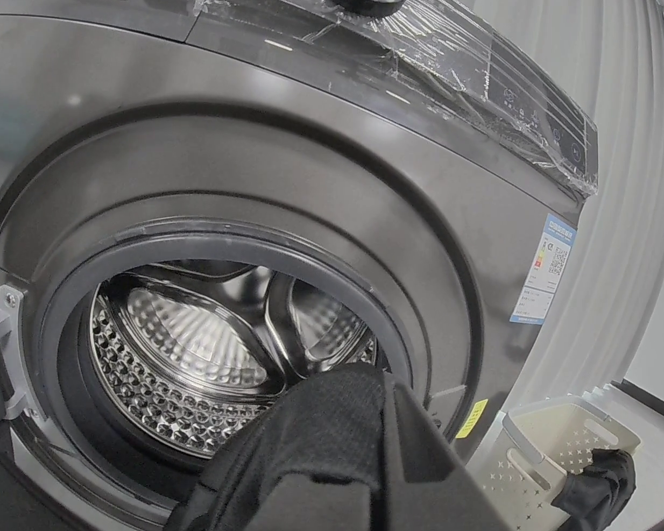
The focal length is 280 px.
Tell me how far into the scene point (585, 119) sits, measured from the camera. Report lengths in millimetres. -> Estimated at 208 mm.
Need depth of point (499, 300) from the camera. Report lengths in millimetres. -> 235 mm.
Measure point (566, 280) to point (585, 119), straight line. Report lengths in millimetres. -> approx 930 mm
Taking 400 mm as the threshold, is point (566, 280) beyond it from the camera? (yes/no) -> Yes
